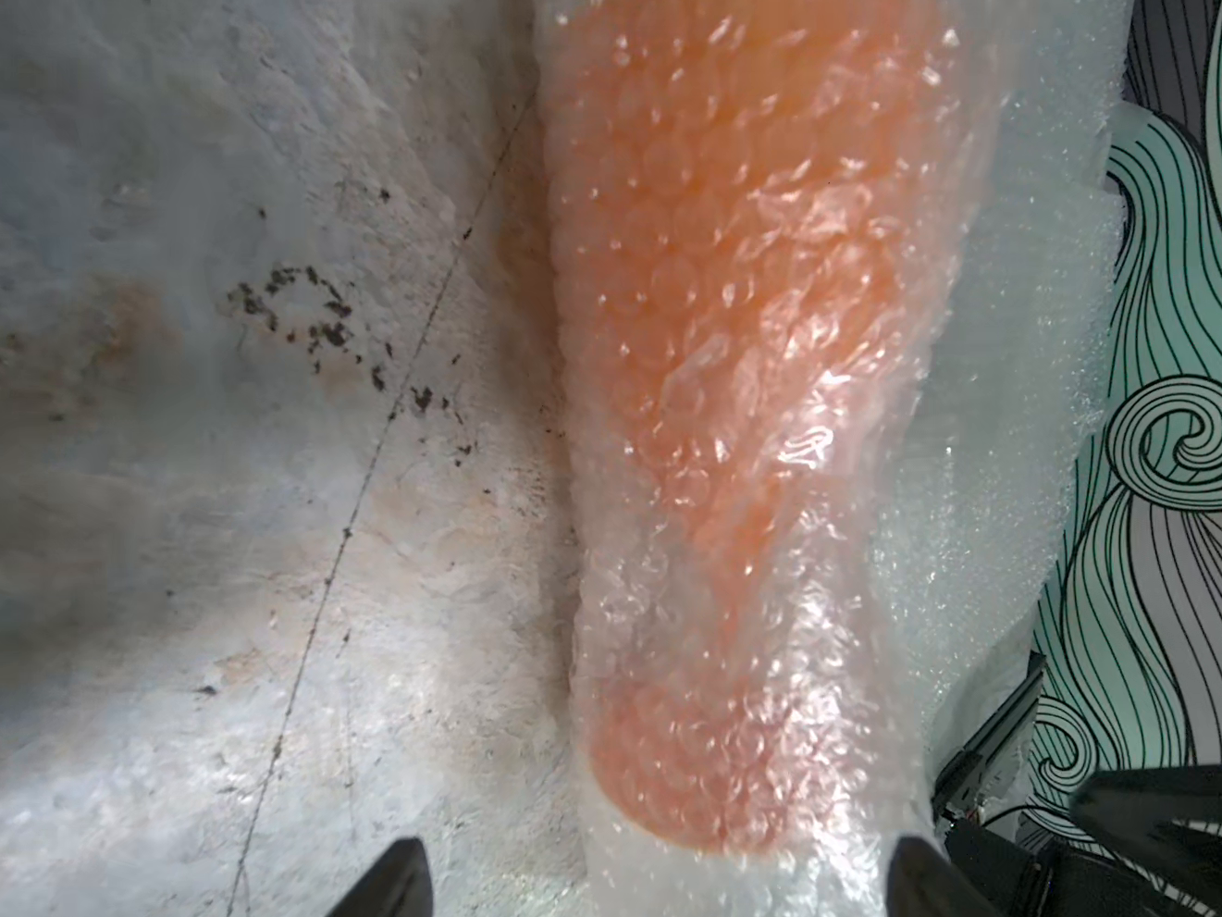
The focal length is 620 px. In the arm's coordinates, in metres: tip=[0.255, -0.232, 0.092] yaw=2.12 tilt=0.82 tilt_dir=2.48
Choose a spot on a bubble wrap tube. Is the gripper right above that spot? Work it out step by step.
Bubble wrap tube: pixel (771, 100)
Going straight down, the gripper lands at: (416, 674)
Error right in the picture ≈ 0.040 m
Error up in the picture ≈ 0.111 m
Picture right, in the arm's axes = (cos(yaw), sin(yaw)) = (cos(2.12), sin(2.12)) = (-0.522, 0.853)
Picture up, in the arm's axes = (-sin(yaw), cos(yaw)) = (-0.853, -0.522)
Move = error right × picture right + error up × picture up = 0.040 × (-0.522, 0.853) + 0.111 × (-0.853, -0.522) = (-0.116, -0.024) m
Goal = tip + move = (0.255, -0.232) + (-0.116, -0.024) = (0.139, -0.256) m
Distance to move = √((-0.116)² + (-0.024)²) = 0.118 m
Lined up (within 0.02 m)? 0.118 ≥ 0.02, so no
